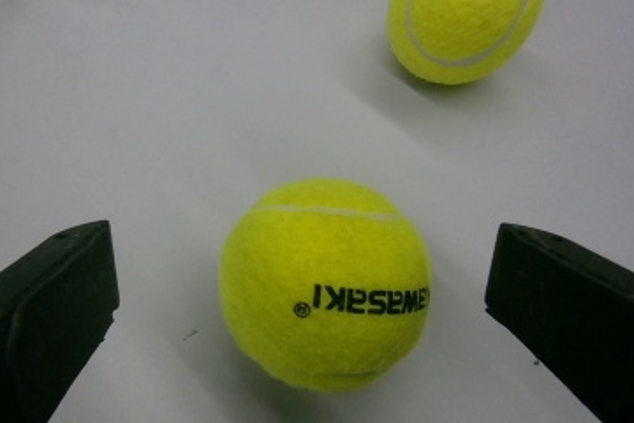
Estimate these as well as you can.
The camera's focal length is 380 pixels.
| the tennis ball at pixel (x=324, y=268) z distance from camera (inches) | 3.8 |
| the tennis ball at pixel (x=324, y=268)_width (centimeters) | 5.8 |
